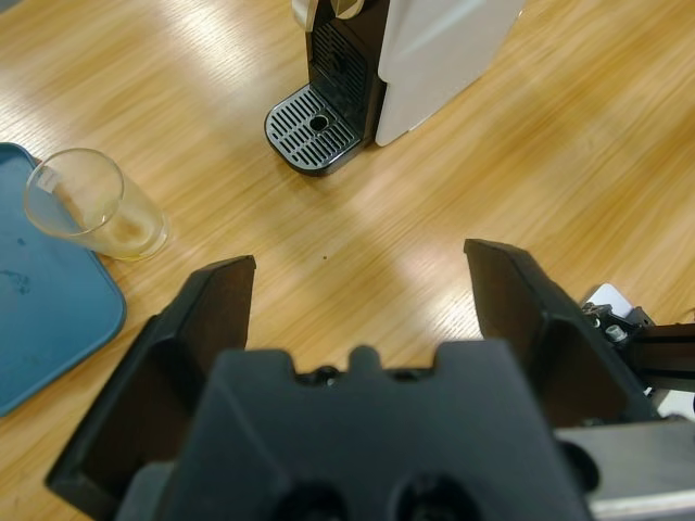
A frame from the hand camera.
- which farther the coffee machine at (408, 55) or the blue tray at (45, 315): the blue tray
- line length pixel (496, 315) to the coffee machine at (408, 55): 0.231 metres
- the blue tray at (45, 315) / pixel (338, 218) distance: 0.291 metres
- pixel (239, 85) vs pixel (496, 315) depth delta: 0.255 metres
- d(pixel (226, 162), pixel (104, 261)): 0.153 metres
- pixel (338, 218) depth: 0.340 metres
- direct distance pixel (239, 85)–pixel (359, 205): 0.192 metres
